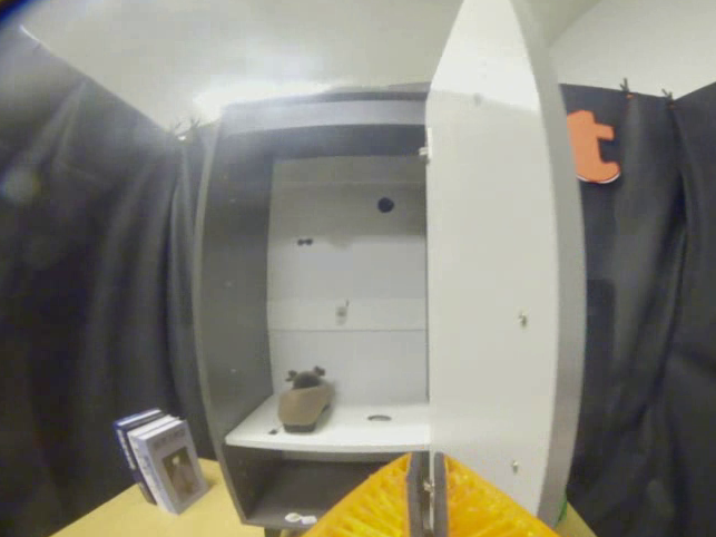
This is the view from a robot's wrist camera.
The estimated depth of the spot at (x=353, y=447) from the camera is 0.490 m.
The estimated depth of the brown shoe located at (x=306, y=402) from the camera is 0.539 m.
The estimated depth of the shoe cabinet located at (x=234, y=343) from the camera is 0.606 m.
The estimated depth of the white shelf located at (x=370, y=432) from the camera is 0.534 m.
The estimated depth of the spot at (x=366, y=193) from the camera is 0.838 m.
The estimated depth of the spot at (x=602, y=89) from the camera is 0.853 m.
